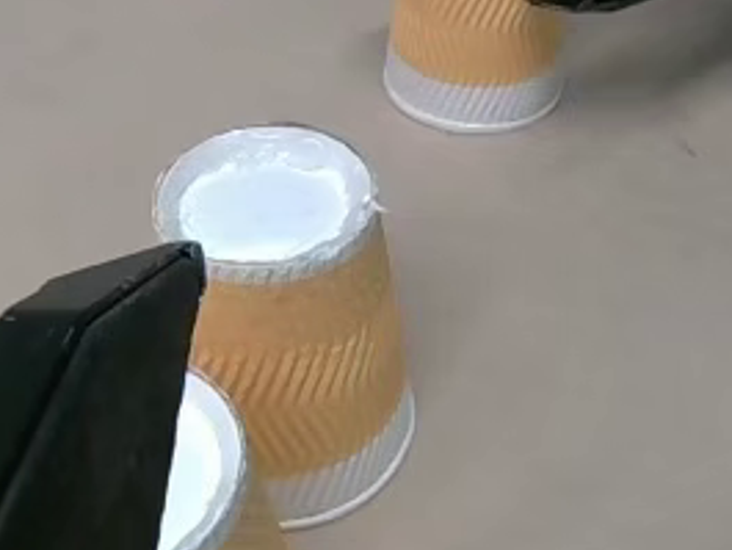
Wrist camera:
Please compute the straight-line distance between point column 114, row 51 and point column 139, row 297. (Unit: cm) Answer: 37.0 centimetres
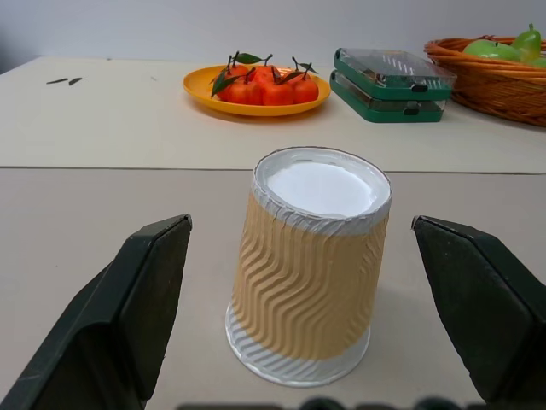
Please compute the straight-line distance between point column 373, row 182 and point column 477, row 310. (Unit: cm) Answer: 6.2 centimetres
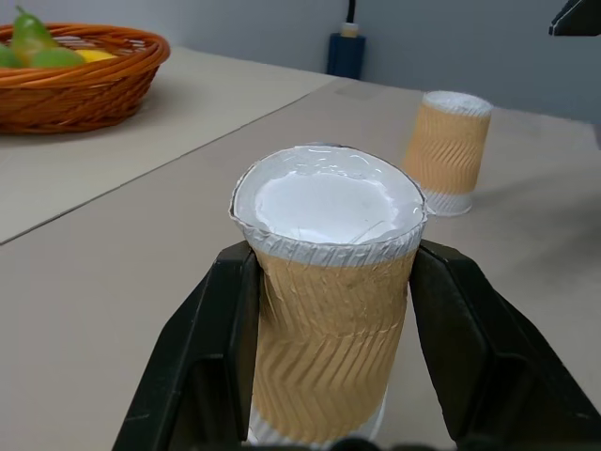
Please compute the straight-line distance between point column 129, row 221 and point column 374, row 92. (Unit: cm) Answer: 47.3 centimetres
